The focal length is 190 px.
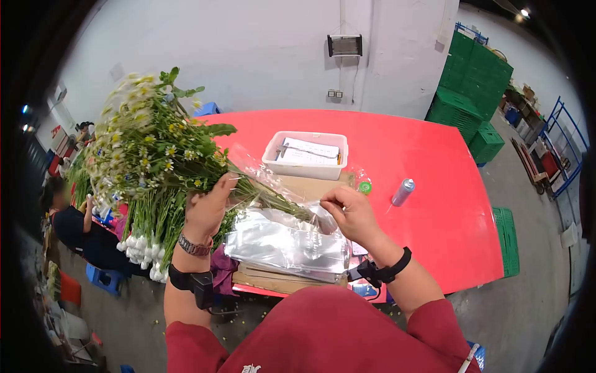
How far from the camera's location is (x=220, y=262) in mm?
734

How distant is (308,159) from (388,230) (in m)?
0.546

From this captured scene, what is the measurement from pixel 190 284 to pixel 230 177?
0.189 meters

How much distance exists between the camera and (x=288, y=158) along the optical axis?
0.963m

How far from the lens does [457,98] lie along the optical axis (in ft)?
5.005

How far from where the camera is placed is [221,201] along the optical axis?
0.252m

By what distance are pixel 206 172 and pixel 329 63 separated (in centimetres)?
206.7

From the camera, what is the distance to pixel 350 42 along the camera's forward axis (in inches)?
57.09

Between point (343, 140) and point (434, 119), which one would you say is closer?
point (343, 140)

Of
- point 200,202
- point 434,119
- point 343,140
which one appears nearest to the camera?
point 200,202

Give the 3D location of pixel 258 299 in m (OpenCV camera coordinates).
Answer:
(-0.375, 0.862, 1.383)

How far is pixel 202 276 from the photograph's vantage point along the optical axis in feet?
0.788

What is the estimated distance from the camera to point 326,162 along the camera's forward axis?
3.234ft

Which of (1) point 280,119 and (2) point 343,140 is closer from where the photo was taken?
(2) point 343,140

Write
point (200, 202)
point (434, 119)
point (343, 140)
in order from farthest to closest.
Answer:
point (434, 119)
point (343, 140)
point (200, 202)

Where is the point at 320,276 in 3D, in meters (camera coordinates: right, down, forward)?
(0.062, 0.305, 0.672)

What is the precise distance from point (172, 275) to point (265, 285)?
1.763ft

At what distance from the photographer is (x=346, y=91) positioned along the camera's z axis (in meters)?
2.024

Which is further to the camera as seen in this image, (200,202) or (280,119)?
(280,119)

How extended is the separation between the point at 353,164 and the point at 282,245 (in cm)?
56.7

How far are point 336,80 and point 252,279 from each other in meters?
2.135

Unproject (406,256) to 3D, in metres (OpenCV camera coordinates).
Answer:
(0.202, 0.122, 0.326)

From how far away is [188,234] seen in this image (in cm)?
24.6
